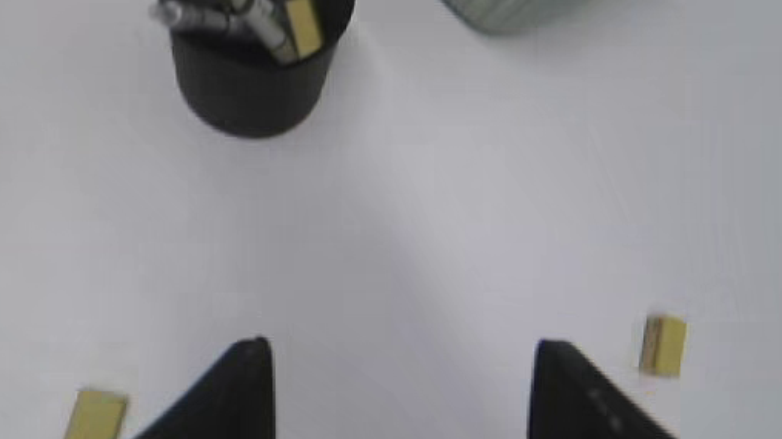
what's the forward distance to the small yellow eraser at (664, 348) from the fingertips along the gripper's axis
(in inches) Close to 10.0 in.
From the fingertips, how far forward (along the gripper axis) is the pen holder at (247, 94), in inches? Still 9.2 in.
Say whether the arm needs to shift left or right to align with the pen holder. Left, that's it.
Does the small yellow eraser at (664, 348) appear on the right-hand side relative to the gripper? yes
